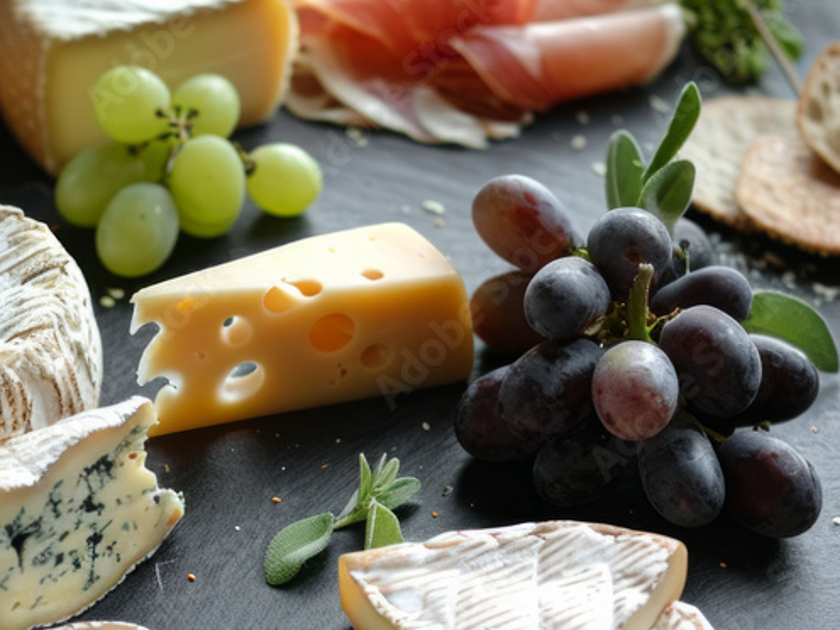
The pale yellow cheese seen at (x=307, y=327) closer than 39 cm to the lens? No.
I'd like the distance from the camera to the cured ham slice seen at (x=574, y=55). Measure in centimetres. Use a full sentence. The z-distance from the camera to the cured ham slice seen at (x=574, y=55) is 74.3 cm.
What's the z-distance of the surface at (x=737, y=178) from the camera, in centimetres? Use a full sentence. The depth at the surface at (x=737, y=178) is 71.5 cm.
Estimate depth: the surface at (x=127, y=207). Measure in centimetres. Use a full sentence. Relative to the camera, the surface at (x=127, y=207) sits at a depth of 66.8 cm.
depth from camera for the surface at (x=271, y=82)
Measure in centimetres. Use a full sentence. From the lens, the surface at (x=271, y=82) is about 72.8 cm away.
Estimate the distance from the camera to the surface at (x=439, y=73). Measure in centimetres. Use a full sentence. Measured from the camera, the surface at (x=439, y=73) is 74.9 cm away.
